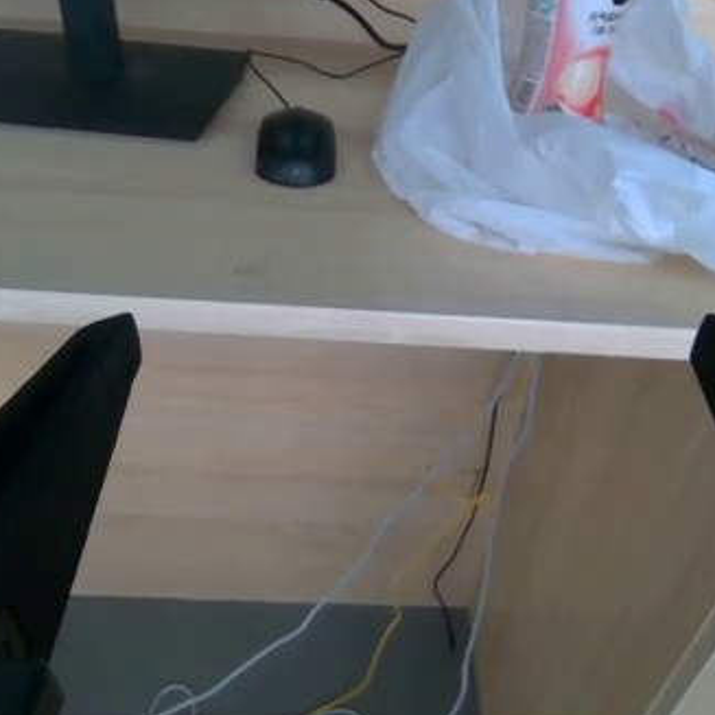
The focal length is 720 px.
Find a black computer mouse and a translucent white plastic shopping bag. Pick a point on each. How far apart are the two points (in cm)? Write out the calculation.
Black computer mouse: at (298, 132), depth ≈ 46.0 cm
Translucent white plastic shopping bag: at (702, 180), depth ≈ 34.1 cm
Difference across the image ≈ 21.3 cm
Depth difference = 46.0 - 34.1 = 11.9 cm
Straight-line distance = √(difference across the image² + depth difference²) = √(21.3² + 11.9²) = 24.4 cm
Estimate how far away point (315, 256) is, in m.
0.39
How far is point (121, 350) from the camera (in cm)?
12.2
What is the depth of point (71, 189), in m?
0.42
